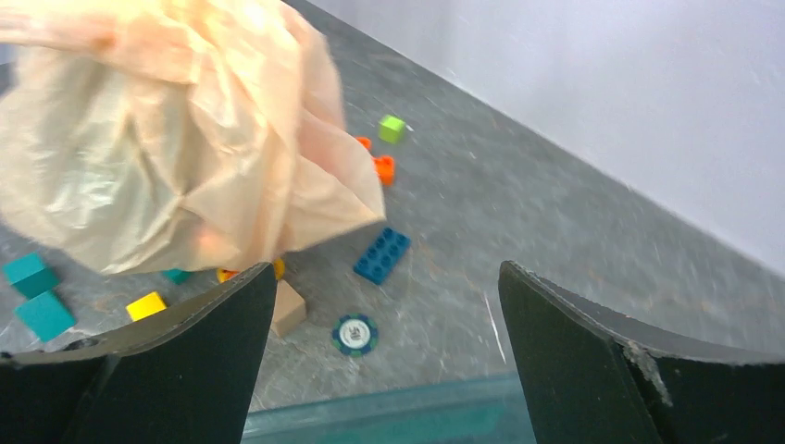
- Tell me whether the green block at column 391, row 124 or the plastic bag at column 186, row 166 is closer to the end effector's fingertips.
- The plastic bag
